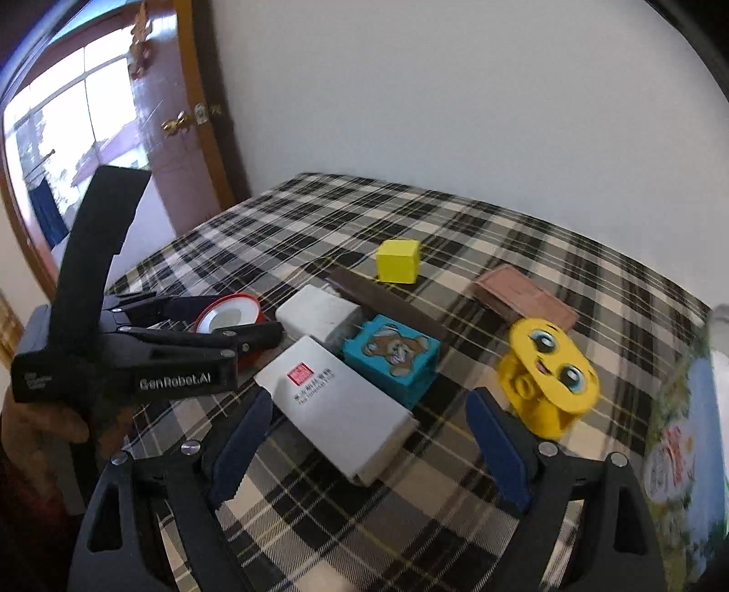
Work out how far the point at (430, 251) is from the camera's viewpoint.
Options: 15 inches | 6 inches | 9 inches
9 inches
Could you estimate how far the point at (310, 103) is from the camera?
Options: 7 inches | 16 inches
16 inches
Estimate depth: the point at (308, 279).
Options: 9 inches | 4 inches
9 inches
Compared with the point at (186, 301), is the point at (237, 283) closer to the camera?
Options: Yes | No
No
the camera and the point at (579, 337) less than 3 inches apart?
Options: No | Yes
No
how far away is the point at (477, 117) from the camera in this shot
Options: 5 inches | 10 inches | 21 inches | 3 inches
10 inches
